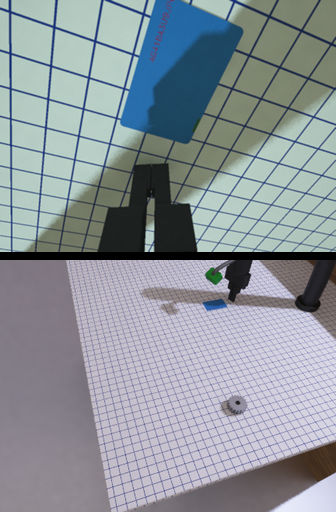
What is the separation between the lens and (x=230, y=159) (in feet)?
0.551

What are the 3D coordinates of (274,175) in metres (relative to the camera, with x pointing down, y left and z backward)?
(0.042, -0.092, -0.179)

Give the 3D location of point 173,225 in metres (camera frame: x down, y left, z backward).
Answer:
(0.054, -0.003, -0.113)

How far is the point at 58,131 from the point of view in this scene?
14.9 cm

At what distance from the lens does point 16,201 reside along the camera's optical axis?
18.0cm

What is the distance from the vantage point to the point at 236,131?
0.155 meters

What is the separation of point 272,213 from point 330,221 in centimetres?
6.7

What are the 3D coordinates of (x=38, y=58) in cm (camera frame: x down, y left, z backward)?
(-4.0, 7.8, -12.4)

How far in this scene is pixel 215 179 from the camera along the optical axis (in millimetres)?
178

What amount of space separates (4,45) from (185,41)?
10.5 cm

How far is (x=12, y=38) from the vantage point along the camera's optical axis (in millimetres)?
118

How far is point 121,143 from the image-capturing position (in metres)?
0.156

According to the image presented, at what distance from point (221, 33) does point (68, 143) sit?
0.130 m

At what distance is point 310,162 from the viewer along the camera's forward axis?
173 mm

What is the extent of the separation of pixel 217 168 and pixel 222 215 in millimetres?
61

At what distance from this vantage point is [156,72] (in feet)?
0.428
